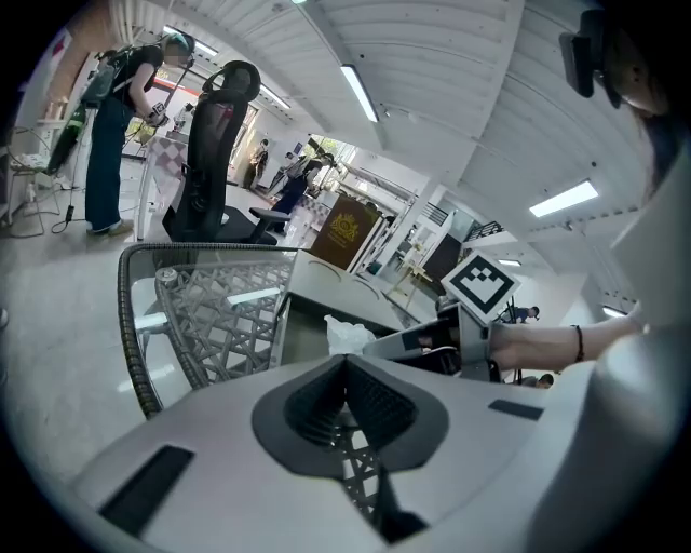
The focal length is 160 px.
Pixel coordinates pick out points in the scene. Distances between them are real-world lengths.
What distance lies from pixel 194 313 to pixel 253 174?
5.747m

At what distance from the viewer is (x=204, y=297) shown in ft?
0.618

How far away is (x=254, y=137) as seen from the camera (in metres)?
3.526

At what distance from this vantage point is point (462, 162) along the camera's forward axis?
211.0 centimetres

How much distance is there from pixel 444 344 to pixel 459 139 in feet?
10.557

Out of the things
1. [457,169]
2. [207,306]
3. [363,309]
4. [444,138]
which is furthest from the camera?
[457,169]

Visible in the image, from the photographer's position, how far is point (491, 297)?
0.415ft

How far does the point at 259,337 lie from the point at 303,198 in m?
2.577

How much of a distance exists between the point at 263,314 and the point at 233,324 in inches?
1.96

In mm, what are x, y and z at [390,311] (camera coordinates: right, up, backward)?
(104, -80, -349)

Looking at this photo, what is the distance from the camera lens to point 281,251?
16.81 inches

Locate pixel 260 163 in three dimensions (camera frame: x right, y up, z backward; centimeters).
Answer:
(-251.7, 341.3, -409.2)

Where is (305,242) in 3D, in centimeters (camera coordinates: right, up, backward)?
(-72.6, 62.4, -300.7)

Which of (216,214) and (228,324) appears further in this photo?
(216,214)

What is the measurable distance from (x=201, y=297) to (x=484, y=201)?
4458mm

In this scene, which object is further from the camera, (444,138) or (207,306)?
(444,138)

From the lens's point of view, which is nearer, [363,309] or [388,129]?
[363,309]

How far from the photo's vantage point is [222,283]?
22.9 centimetres

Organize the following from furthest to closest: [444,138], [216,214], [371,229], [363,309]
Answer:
[444,138]
[216,214]
[371,229]
[363,309]

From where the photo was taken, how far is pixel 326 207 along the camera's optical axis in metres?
2.254

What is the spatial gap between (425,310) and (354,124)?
446.9cm

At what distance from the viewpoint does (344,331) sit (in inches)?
7.83

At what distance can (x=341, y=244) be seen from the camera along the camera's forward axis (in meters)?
0.477
